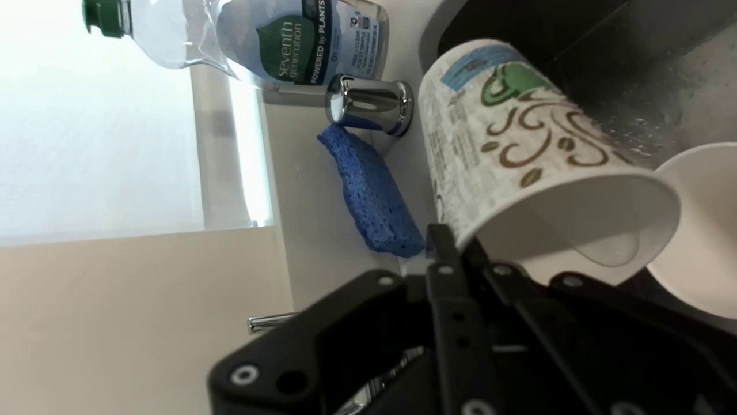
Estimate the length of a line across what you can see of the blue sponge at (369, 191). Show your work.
True size ≈ 11.7 cm
Edges: (336, 125), (402, 256)
Apparent size = √((402 − 336)² + (256 − 125)²) = 147 px
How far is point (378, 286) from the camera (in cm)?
11.6
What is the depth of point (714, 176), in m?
0.222
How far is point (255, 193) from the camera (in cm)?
42.1
